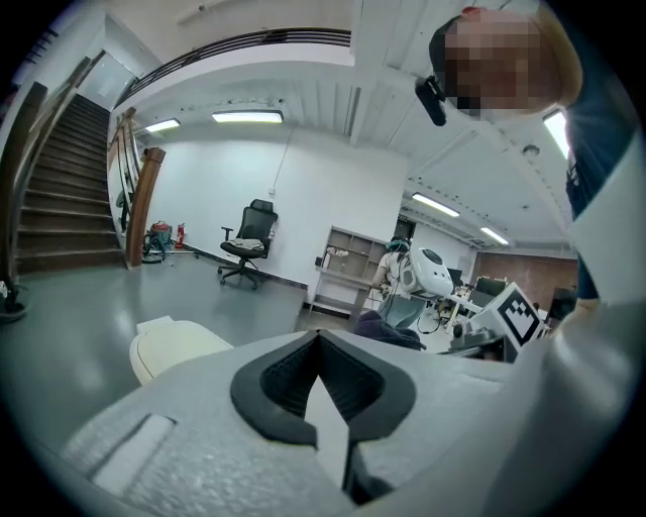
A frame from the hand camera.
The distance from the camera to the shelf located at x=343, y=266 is 2.17 meters.
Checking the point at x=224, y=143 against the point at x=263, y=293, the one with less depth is the point at x=263, y=293.
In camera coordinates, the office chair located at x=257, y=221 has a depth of 2.13 meters.
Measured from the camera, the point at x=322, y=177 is 2.16 meters away.
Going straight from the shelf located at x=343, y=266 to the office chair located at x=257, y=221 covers 1.42 meters.
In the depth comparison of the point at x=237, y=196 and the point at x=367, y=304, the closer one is the point at x=367, y=304.
